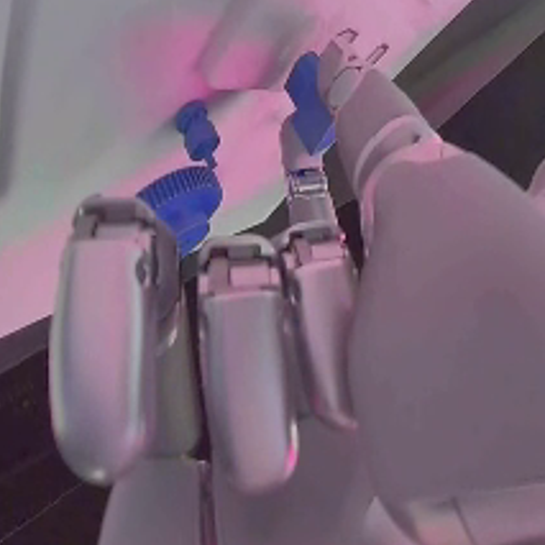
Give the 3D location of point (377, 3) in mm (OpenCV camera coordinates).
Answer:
(40, -93, 124)

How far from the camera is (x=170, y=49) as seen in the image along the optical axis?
10.1cm

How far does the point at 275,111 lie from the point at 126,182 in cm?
8.1

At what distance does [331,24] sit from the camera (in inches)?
4.75

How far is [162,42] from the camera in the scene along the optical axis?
9.6 centimetres

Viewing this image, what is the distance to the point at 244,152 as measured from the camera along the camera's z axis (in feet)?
0.655

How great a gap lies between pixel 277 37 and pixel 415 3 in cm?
8.6

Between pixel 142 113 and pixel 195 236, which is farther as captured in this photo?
pixel 195 236

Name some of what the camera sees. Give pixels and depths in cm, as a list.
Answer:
- small blue gear [175,203]: 17.0 cm

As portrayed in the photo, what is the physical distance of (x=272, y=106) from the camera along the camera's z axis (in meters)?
0.170

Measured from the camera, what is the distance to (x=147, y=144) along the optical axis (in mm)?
137

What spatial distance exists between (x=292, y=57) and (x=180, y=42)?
48 millimetres

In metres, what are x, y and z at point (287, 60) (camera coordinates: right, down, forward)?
(0.003, -0.067, 0.127)

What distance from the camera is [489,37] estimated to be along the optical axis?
0.847 ft

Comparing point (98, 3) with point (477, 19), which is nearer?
point (98, 3)

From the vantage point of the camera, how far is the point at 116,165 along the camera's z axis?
13.5 cm

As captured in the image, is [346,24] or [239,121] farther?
[239,121]

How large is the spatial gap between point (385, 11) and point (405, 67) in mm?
102
